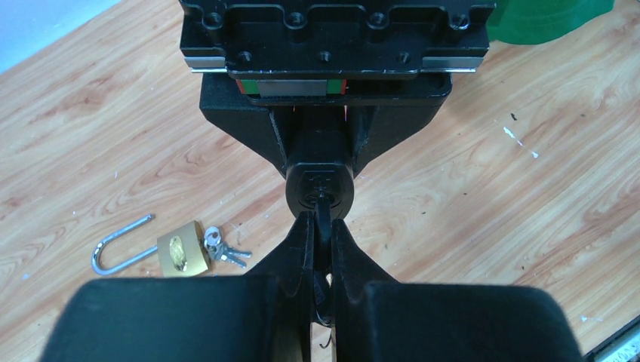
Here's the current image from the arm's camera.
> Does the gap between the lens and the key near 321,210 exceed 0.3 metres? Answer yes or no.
no
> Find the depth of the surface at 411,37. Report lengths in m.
about 0.083 metres
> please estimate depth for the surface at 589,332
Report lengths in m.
about 0.257 metres
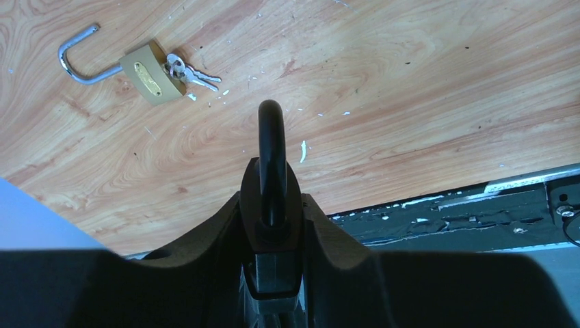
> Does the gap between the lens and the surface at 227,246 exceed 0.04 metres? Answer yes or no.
yes
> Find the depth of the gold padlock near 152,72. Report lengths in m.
about 0.288 metres
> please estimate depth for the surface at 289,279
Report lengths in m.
about 0.111 metres
